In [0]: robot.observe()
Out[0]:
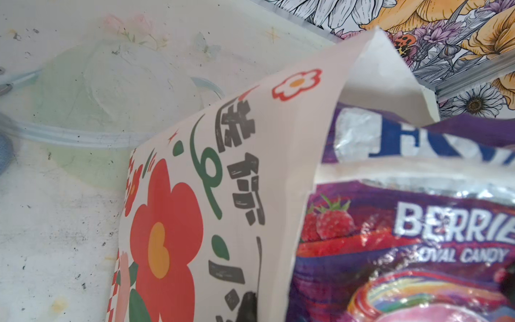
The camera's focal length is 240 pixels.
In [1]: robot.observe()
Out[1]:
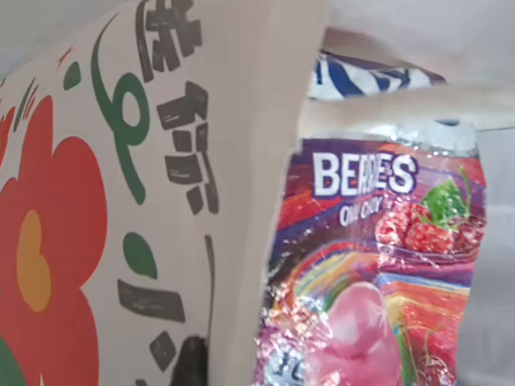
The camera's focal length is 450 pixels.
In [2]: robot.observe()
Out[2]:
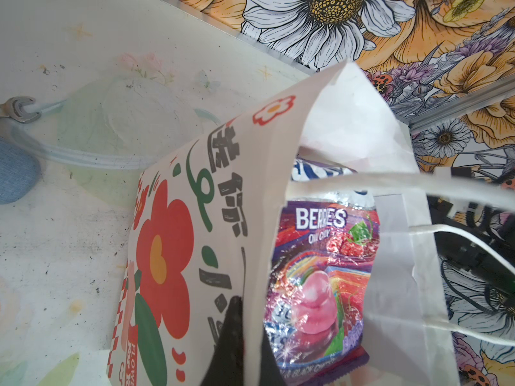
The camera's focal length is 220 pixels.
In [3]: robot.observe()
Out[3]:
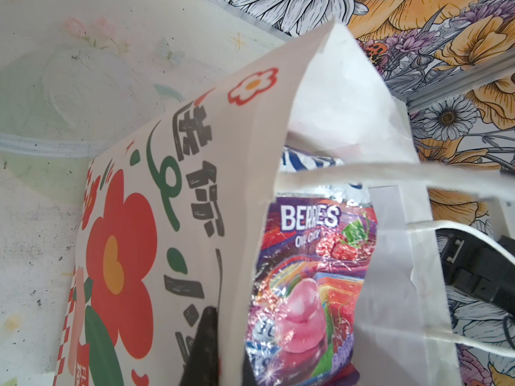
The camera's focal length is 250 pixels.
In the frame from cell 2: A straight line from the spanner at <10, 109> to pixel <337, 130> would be 36 cm long.
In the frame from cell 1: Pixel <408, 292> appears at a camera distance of 16 cm.
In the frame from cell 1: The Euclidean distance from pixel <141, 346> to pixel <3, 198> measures 12 cm.
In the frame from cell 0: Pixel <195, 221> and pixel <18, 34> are 33 cm apart.
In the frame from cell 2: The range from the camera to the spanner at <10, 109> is 24 cm.
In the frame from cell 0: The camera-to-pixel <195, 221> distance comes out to 12 cm.
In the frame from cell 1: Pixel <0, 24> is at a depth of 29 cm.
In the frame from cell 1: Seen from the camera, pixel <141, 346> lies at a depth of 11 cm.
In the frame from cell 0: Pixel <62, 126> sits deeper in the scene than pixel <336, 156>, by 20 cm.
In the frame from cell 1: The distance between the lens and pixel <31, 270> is 15 cm.
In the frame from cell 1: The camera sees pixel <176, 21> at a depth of 10 cm.
